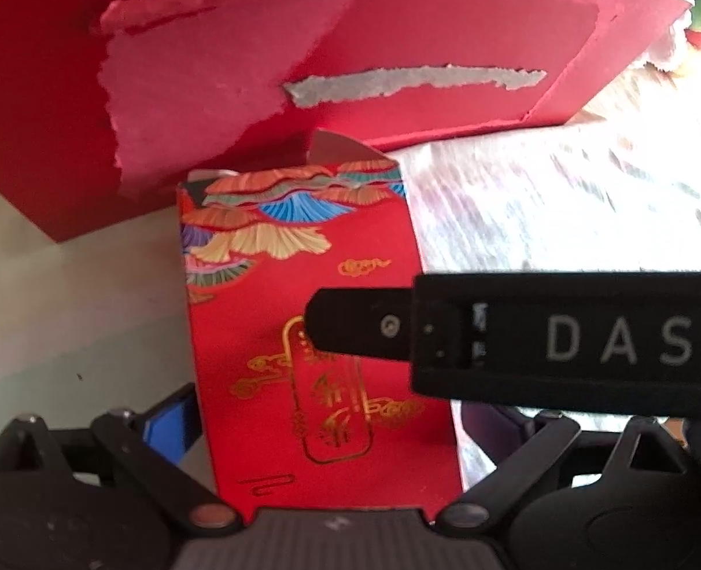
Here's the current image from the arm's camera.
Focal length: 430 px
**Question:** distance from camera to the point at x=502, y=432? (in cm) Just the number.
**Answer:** 10.7

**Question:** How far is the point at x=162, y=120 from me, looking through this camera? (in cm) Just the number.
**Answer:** 11.7

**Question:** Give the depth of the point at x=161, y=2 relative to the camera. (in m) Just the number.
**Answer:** 0.075

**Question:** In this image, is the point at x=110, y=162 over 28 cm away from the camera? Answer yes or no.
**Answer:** no

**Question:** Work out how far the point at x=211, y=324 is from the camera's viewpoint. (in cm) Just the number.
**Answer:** 12.3

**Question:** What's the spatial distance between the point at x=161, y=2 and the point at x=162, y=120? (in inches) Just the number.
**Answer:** 1.9

